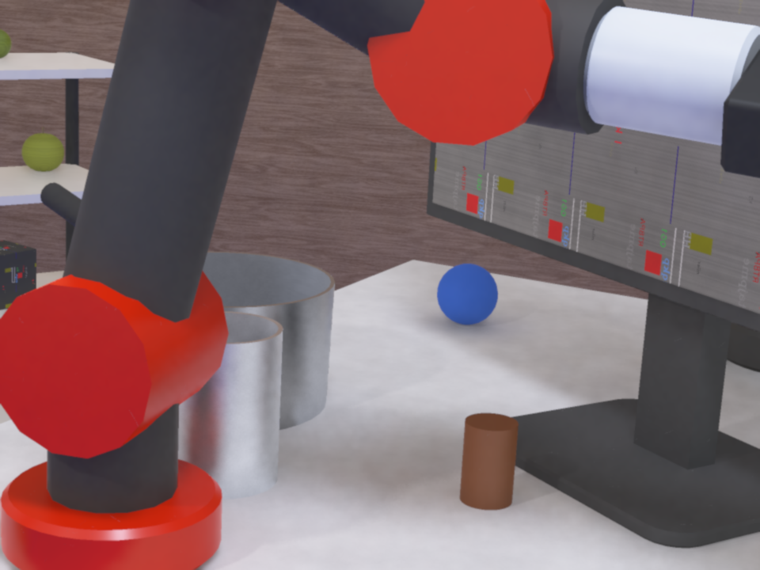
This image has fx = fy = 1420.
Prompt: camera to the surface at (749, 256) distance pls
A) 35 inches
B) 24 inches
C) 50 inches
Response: A)

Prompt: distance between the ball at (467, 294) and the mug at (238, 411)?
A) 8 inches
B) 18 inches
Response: B)

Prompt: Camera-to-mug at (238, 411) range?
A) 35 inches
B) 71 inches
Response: A)

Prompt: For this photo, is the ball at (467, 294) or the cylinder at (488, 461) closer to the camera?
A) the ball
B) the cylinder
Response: B)

